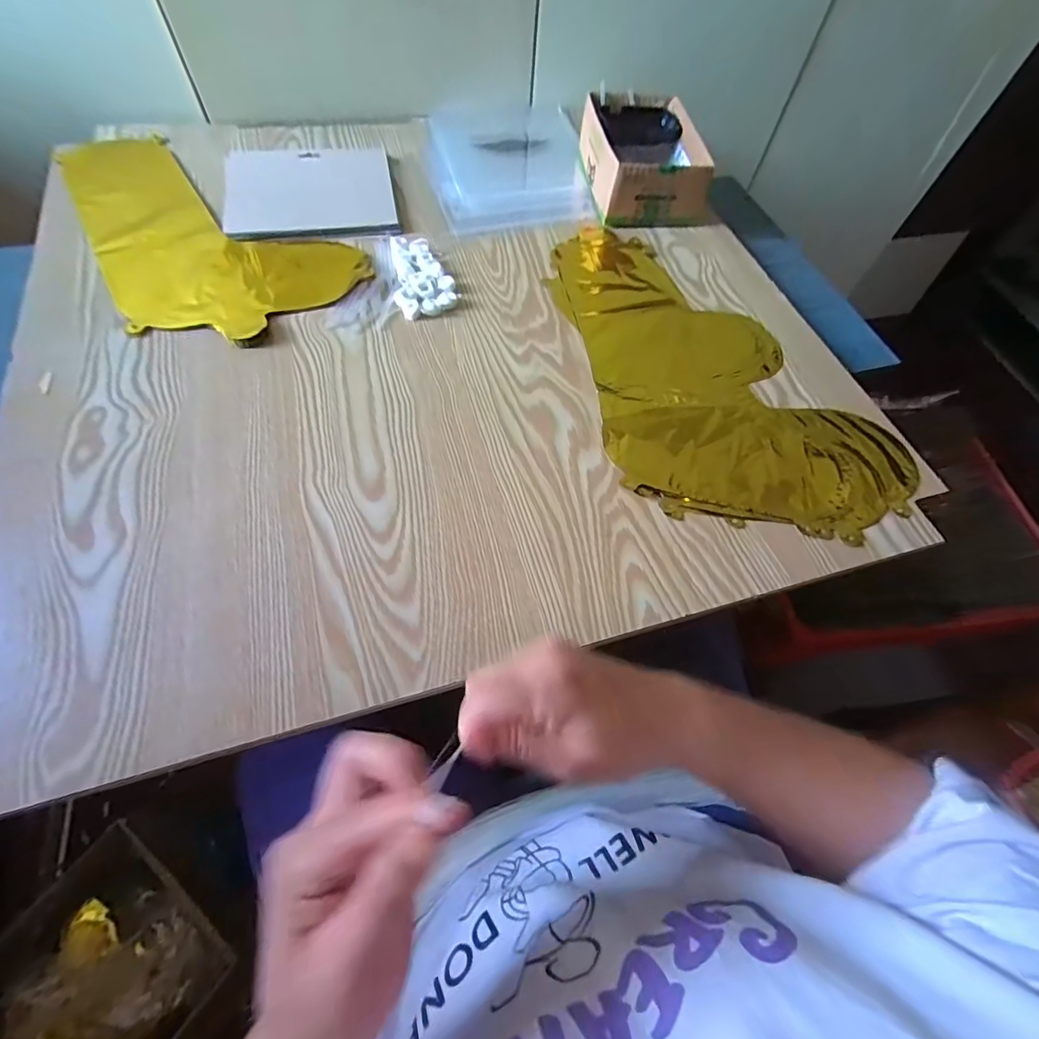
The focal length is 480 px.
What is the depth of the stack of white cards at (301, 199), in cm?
60.2
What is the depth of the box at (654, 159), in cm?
62.9
